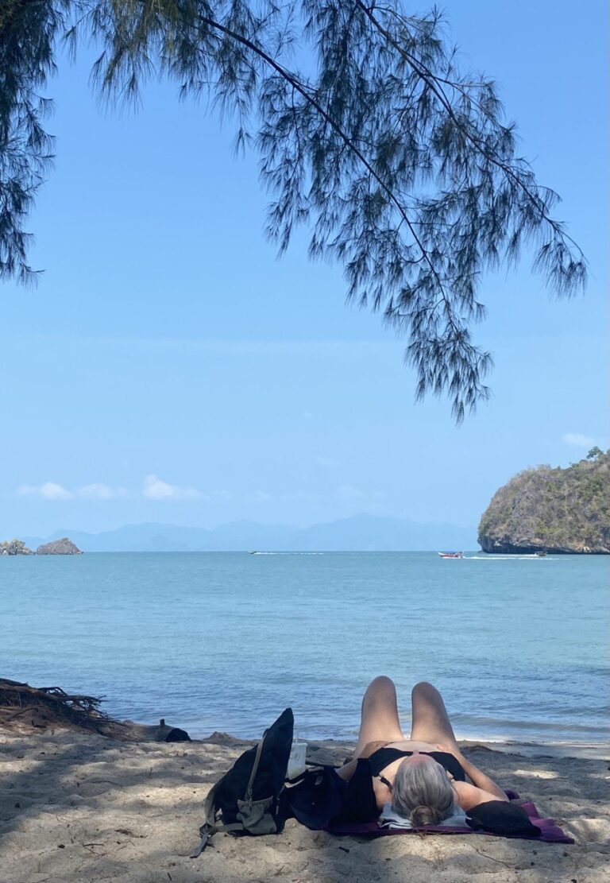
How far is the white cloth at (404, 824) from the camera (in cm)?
352.0
